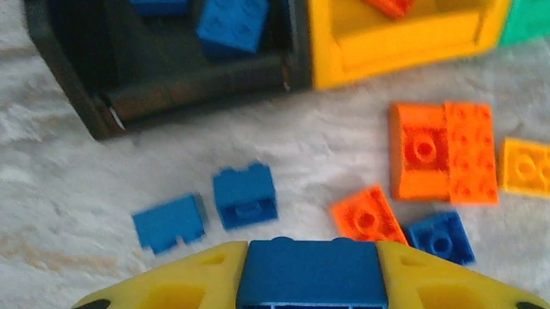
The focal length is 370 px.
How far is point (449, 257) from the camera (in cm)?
21.6
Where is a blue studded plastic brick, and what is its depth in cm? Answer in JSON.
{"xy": [232, 19], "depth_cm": 20.2}
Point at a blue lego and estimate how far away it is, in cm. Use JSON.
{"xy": [170, 221], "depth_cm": 18.8}
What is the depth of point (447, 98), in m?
0.256
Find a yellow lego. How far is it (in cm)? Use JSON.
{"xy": [534, 169], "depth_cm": 23.2}
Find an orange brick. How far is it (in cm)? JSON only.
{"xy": [363, 216], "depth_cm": 21.5}
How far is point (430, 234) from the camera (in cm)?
21.6
